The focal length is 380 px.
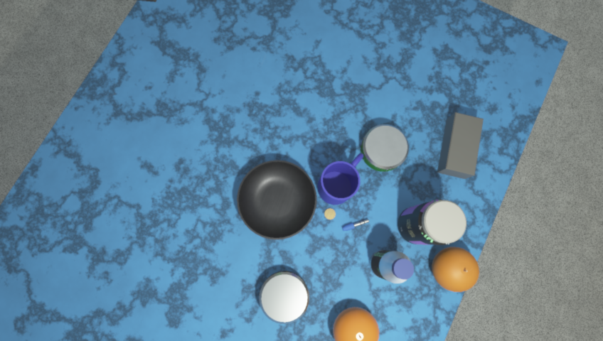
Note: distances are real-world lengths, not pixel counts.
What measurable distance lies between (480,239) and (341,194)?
26.9 cm

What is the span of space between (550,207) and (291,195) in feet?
3.854

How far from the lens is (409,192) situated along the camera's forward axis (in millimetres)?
722

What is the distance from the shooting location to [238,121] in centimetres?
73.8

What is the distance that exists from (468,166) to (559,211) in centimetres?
98.9

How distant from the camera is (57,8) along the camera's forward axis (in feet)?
4.931

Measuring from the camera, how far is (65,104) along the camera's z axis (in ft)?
4.704

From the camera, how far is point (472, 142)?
69.8cm

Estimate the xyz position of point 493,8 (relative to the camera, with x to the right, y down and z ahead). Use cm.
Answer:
(39.9, -33.6, 79.8)

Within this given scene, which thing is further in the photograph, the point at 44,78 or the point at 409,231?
the point at 44,78

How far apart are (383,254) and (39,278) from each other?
1.963ft

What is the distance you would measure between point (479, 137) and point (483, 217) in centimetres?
14.9

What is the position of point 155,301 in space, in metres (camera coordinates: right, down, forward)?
(-0.256, 0.230, 0.674)

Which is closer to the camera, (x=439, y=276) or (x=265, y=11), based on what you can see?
(x=439, y=276)

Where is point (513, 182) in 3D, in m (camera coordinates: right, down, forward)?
(0.790, 0.044, 1.431)

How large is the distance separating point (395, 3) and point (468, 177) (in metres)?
0.386

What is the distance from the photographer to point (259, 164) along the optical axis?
0.691 m

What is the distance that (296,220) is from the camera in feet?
2.284

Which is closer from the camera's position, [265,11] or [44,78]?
[265,11]

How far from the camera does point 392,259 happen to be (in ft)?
1.943

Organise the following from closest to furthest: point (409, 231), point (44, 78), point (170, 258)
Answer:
point (409, 231), point (170, 258), point (44, 78)

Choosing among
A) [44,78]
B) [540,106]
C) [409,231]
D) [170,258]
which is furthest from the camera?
[44,78]

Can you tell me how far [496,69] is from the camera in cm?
77.3
